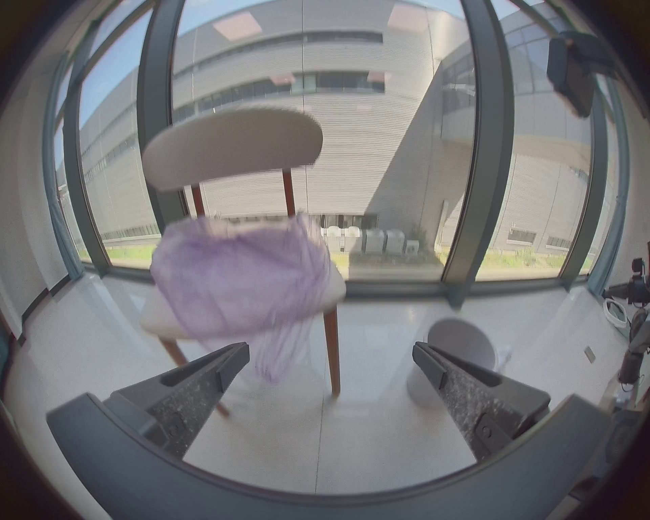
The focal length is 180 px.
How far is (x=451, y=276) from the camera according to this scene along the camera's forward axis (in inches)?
31.66

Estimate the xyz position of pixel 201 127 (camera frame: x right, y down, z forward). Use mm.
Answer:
(-320, -344, 327)

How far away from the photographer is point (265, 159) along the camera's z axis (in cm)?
42.8

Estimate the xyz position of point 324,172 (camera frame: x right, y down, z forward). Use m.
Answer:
(-0.002, -0.361, 0.676)

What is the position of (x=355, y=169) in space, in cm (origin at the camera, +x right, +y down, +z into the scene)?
(12.4, -36.8, 66.3)

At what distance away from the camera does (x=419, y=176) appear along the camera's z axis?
2.143 feet

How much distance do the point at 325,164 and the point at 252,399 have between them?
2.988 feet

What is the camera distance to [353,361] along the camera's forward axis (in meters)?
0.601

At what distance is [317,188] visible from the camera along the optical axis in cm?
71.1

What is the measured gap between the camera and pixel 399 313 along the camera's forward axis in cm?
78.8

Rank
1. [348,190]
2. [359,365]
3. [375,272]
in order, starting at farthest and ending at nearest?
[375,272], [348,190], [359,365]

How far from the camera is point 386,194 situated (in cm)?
70.7

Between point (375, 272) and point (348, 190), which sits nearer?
point (348, 190)

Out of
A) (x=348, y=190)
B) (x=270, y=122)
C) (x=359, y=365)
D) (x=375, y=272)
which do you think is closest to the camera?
(x=270, y=122)

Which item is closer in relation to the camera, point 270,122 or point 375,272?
point 270,122

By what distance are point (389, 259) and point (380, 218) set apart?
22.5 cm

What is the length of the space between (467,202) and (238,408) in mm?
1232

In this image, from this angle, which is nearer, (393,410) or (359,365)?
(393,410)

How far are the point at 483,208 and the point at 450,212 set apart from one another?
0.166 m

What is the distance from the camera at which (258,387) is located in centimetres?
51.4

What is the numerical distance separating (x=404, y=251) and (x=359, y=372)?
0.590 metres

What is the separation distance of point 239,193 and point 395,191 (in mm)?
695

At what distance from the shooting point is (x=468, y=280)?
2.289 feet
